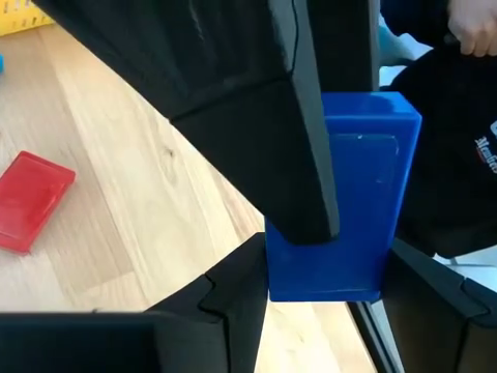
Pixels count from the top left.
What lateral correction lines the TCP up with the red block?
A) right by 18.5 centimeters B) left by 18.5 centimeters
B

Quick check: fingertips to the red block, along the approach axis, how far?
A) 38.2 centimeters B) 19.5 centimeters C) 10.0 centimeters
C

